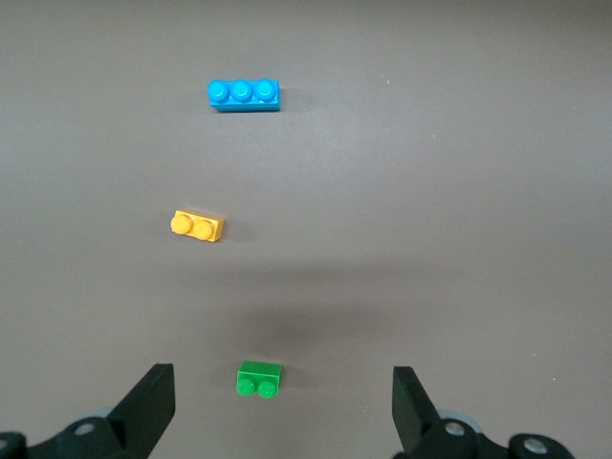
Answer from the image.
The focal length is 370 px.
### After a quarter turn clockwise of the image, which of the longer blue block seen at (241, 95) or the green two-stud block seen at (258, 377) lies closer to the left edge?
the green two-stud block

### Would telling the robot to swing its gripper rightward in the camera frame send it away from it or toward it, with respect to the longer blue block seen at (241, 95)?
away from it

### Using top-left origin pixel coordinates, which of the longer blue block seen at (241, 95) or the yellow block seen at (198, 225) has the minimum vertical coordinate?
the longer blue block

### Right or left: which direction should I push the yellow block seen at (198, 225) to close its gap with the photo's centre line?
right

